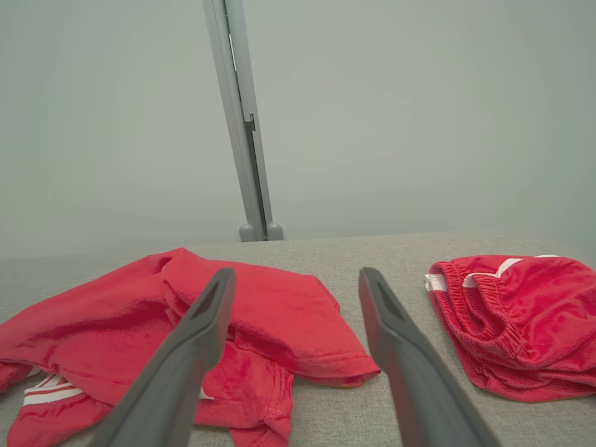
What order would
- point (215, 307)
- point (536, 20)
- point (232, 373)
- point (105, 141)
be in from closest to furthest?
point (215, 307)
point (232, 373)
point (536, 20)
point (105, 141)

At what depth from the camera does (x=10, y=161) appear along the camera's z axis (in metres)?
0.74

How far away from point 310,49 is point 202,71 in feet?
0.73

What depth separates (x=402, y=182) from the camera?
732mm

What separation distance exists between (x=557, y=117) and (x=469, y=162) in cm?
18.4

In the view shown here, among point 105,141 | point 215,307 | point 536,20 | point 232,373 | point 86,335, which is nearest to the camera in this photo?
point 215,307

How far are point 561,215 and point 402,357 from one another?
918 mm

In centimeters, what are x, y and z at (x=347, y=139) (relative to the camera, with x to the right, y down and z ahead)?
(10.8, -18.3, 69.3)

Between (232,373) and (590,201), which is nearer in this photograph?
(232,373)

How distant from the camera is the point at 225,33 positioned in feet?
2.03

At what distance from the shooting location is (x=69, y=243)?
2.789 ft

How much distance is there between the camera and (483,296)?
0.25 m

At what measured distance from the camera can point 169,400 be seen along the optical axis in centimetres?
5.7

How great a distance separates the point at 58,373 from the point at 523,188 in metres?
0.89

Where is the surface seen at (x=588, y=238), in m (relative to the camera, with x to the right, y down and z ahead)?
(0.739, 0.036, 0.772)

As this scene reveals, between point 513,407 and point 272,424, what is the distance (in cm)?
17.3

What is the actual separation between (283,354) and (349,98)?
575 millimetres

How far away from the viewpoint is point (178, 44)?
0.62m

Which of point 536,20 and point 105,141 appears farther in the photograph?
point 105,141

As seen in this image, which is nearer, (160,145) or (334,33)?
(334,33)

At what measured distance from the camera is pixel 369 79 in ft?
2.09

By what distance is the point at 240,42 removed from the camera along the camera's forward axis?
62.1 cm

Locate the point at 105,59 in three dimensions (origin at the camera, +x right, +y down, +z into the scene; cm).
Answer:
(-39.9, -33.9, 63.6)
